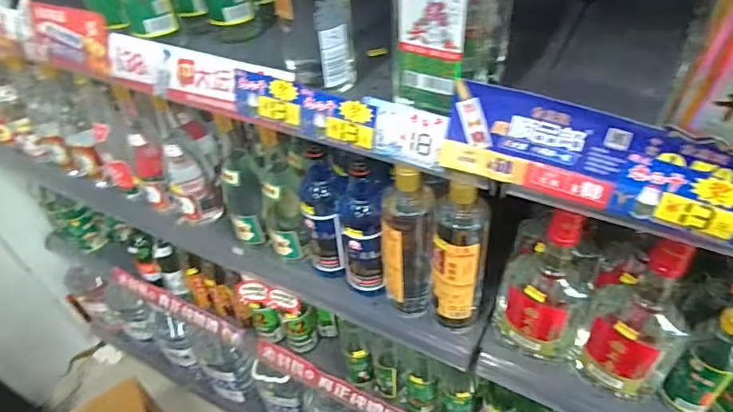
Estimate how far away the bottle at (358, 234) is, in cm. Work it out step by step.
Endpoints: (359, 158), (362, 292)
True span ≈ 18.1 cm
Span in pixels = √((362 − 359)² + (292 − 158)²) = 134 px
Focal length ≈ 490 px
Depth = focal length × true span / span in pixels = 490 × 18.1 / 134 = 66.2 cm
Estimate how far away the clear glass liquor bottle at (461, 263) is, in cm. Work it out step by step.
Endpoints: (465, 182), (452, 328)
True span ≈ 18.2 cm
Span in pixels = √((465 − 452)² + (328 − 182)²) = 147 px
Depth = focal length × true span / span in pixels = 490 × 18.2 / 147 = 60.7 cm
